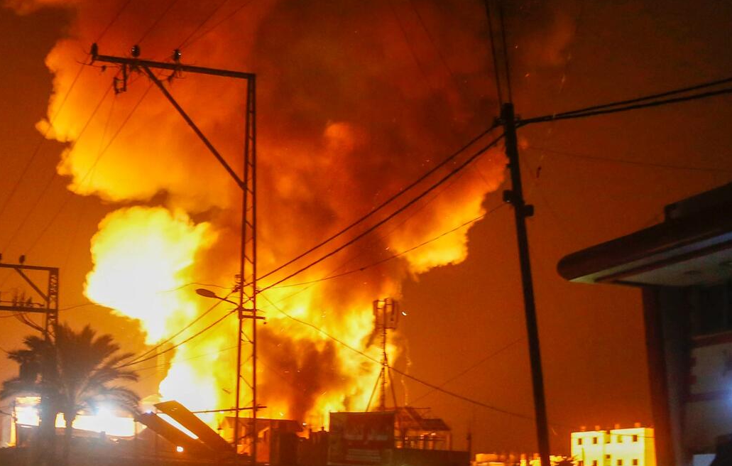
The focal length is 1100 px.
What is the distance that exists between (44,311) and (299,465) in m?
20.8

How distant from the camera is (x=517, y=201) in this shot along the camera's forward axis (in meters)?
17.0

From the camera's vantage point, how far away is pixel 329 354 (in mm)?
60697

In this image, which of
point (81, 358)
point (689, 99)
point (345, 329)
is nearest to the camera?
point (689, 99)

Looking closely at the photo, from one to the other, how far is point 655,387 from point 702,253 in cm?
445

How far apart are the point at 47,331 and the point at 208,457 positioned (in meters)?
13.0

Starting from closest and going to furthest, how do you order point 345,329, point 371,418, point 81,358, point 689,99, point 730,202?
point 689,99 < point 730,202 < point 371,418 < point 81,358 < point 345,329

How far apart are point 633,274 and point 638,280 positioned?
0.54 meters

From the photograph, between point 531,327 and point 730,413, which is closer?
point 531,327

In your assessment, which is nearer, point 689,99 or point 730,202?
point 689,99

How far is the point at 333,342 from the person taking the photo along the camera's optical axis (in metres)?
60.4

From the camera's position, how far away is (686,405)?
83.3 feet

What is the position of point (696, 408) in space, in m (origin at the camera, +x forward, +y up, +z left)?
(25.09, -3.77, -7.08)

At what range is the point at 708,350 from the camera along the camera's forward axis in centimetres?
2499

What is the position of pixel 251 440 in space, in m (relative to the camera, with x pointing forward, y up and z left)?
(26.02, -4.89, 2.70)

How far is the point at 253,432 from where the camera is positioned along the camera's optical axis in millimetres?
25738

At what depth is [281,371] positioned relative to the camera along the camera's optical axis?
61.3 meters

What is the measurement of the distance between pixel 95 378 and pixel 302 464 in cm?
1198

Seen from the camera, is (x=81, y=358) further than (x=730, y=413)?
Yes

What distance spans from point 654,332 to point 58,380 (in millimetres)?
22140

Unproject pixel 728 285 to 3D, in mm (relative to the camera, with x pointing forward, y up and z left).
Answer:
(24941, -1111, -7726)

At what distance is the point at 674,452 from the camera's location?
25542 mm

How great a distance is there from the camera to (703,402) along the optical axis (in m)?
25.0
